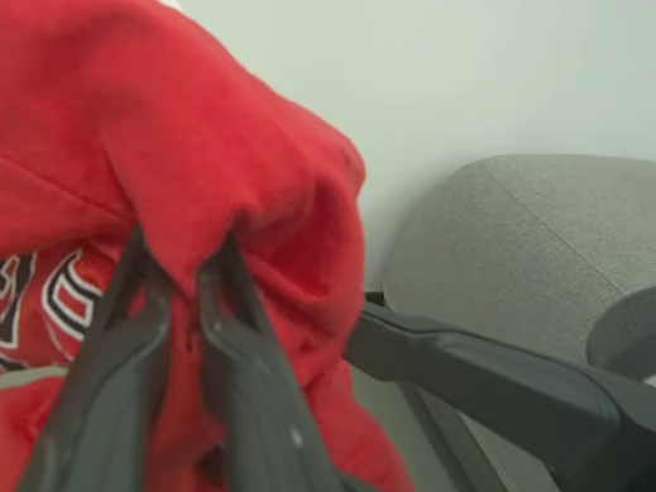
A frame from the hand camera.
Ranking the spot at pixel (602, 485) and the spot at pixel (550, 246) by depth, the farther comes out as the spot at pixel (550, 246).
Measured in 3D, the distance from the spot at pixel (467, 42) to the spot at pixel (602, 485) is 69.6 centimetres.
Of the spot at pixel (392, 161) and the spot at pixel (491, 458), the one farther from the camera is the spot at pixel (392, 161).
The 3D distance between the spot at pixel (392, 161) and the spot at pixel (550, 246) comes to 23.9 centimetres.
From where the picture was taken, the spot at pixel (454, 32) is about 75.4 centimetres away.
